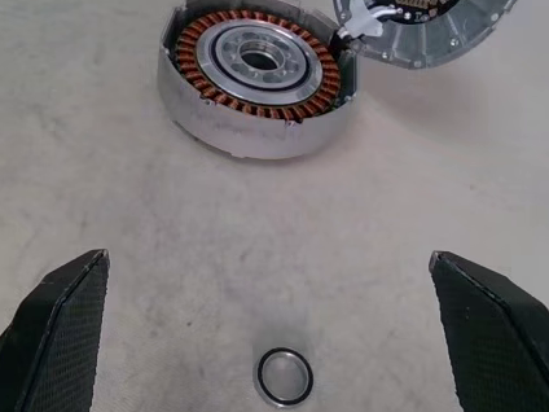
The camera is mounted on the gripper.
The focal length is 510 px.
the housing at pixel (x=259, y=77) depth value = 0.217 meters
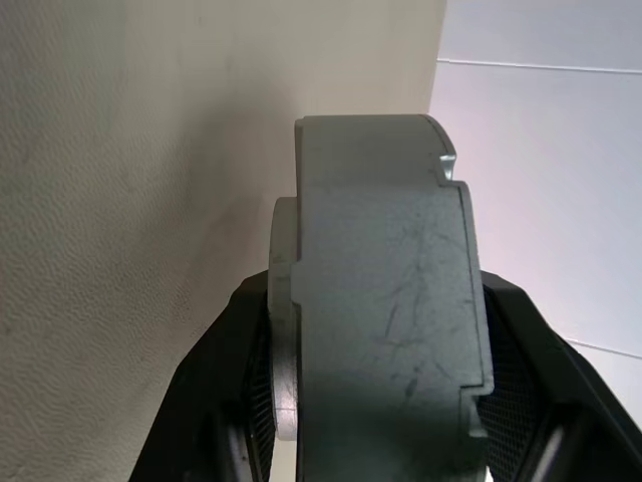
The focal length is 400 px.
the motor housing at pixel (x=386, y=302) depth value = 0.063 meters
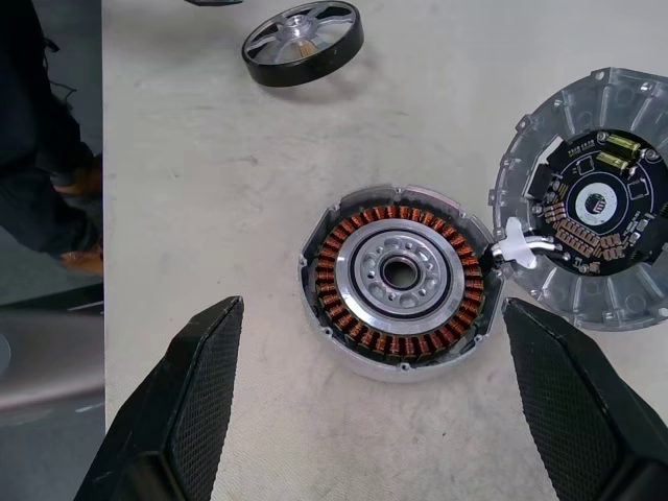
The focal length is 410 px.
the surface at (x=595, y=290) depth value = 0.144 meters
